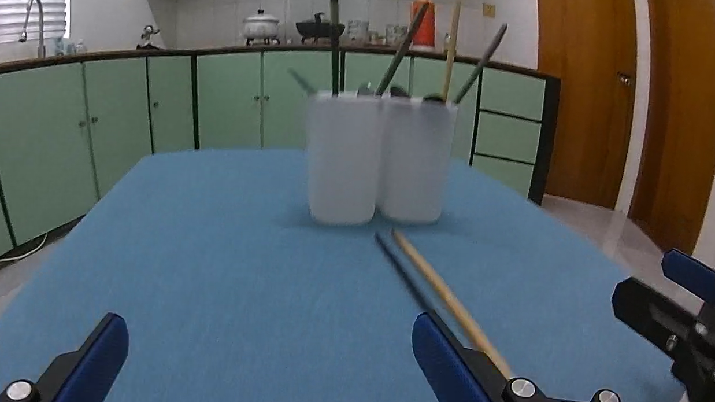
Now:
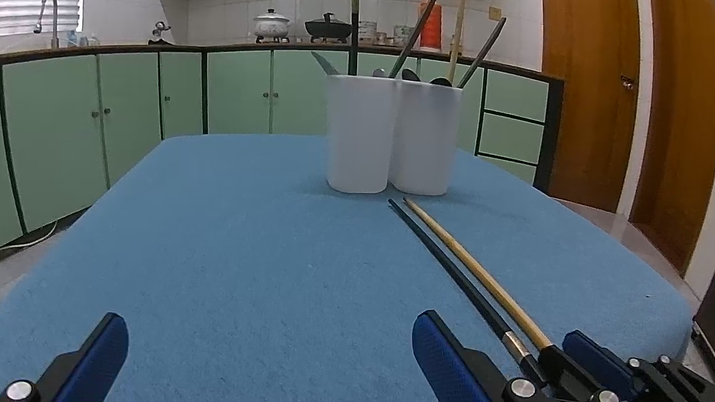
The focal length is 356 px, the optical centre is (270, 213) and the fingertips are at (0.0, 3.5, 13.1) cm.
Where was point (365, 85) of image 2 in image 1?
[348, 106]
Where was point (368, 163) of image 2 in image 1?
[353, 191]
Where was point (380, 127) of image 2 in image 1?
[366, 152]
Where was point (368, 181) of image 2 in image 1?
[353, 211]
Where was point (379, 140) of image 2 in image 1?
[364, 166]
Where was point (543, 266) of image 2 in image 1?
[540, 311]
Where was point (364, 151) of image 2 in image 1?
[348, 179]
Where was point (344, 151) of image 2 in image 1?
[326, 179]
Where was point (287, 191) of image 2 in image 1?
[267, 223]
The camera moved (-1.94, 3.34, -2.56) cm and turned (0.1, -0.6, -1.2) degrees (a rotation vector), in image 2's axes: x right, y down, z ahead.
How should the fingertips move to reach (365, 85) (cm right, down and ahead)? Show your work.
Same point in image 1: (348, 106)
Lens distortion: too large to triangulate
Depth by eye ≈ 32.0 cm
Right of the camera ≈ 9.1 cm
Down from the camera ≈ -12.4 cm
From the fingertips = (right, down, depth) - fingertips = (9.1, -12.4, 32.0) - (0.0, 3.5, 13.1) = (9.1, -15.9, 18.9) cm
Would closing now pinch that exact spot? no
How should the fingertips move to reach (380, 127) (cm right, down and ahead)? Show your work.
Same point in image 1: (366, 152)
Lens distortion: too large to triangulate
Depth by eye ≈ 34.0 cm
Right of the camera ≈ 11.1 cm
Down from the camera ≈ -8.7 cm
From the fingertips = (right, down, depth) - fingertips = (11.1, -8.7, 34.0) - (0.0, 3.5, 13.1) = (11.1, -12.2, 20.9) cm
Would closing now pinch that exact spot? no
